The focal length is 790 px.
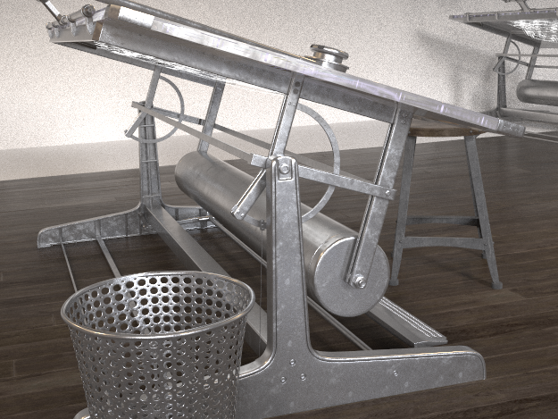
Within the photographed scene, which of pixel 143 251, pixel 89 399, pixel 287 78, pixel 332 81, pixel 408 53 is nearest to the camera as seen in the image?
pixel 89 399

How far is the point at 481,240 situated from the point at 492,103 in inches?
213

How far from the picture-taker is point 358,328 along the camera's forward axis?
2.32 metres

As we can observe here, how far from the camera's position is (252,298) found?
1448mm

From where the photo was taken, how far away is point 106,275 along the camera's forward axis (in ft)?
9.40

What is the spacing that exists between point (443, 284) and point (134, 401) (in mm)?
1554

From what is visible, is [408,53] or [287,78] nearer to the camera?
[287,78]

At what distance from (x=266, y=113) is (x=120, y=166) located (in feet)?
6.73

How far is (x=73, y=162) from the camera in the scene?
5517 millimetres

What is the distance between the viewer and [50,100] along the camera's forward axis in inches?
249

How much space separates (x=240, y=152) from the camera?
180 cm

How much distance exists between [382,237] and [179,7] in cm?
393

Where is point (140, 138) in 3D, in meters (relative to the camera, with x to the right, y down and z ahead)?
(-0.58, -0.29, 3.28)

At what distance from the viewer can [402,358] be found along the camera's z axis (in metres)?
1.90

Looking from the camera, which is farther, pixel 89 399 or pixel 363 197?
pixel 363 197

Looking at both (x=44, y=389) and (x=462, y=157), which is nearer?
(x=44, y=389)

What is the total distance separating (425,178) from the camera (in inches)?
176

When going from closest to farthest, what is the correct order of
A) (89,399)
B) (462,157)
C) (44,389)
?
(89,399), (44,389), (462,157)

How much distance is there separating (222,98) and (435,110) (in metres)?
5.31

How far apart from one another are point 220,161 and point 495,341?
1280mm

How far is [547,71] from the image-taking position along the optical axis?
7860 mm

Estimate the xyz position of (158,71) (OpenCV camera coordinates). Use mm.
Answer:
(-500, -570, 3230)

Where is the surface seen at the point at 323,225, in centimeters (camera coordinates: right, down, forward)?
(11, 4, 201)
